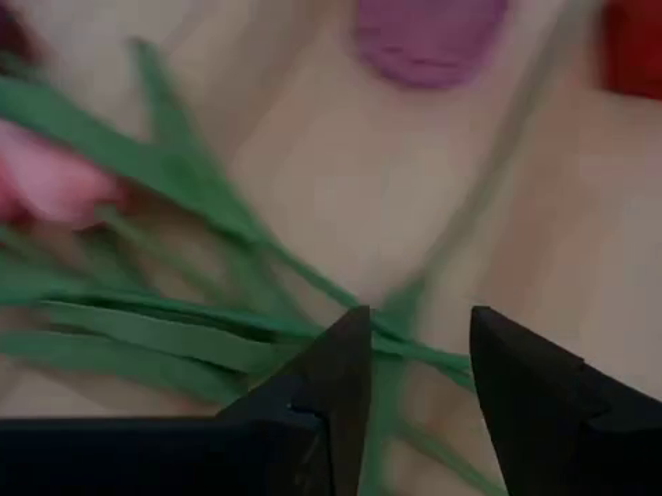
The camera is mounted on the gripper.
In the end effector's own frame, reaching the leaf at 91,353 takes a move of 4.3 inches left, 1.1 inches down and 1.2 inches forward.
